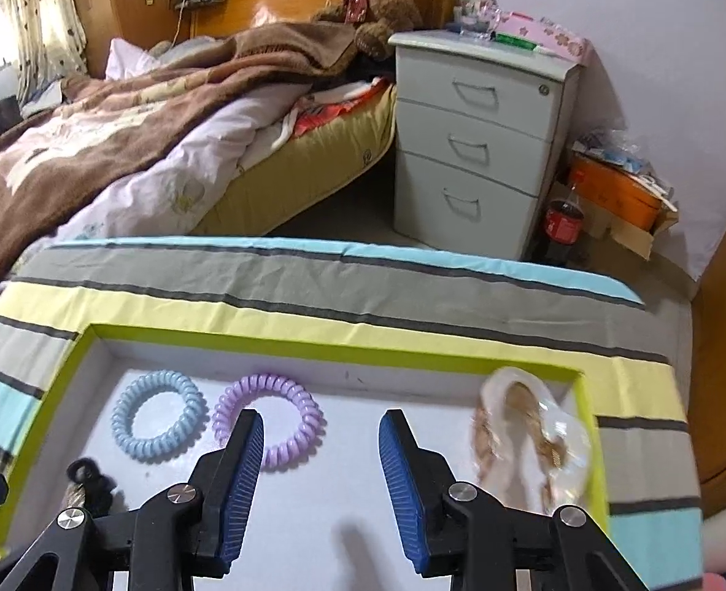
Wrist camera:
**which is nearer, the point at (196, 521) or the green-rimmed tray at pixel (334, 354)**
point at (196, 521)

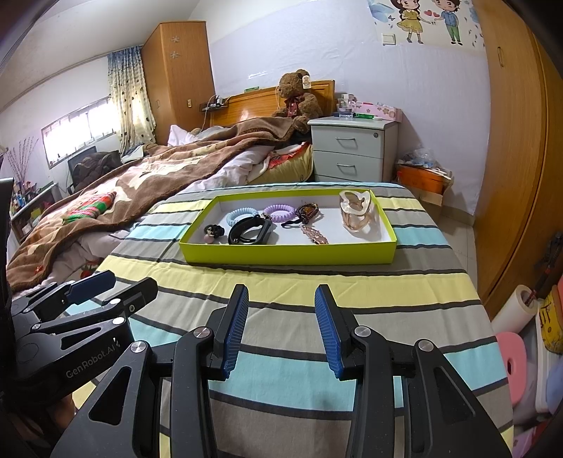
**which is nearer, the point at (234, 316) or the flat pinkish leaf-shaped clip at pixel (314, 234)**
point at (234, 316)

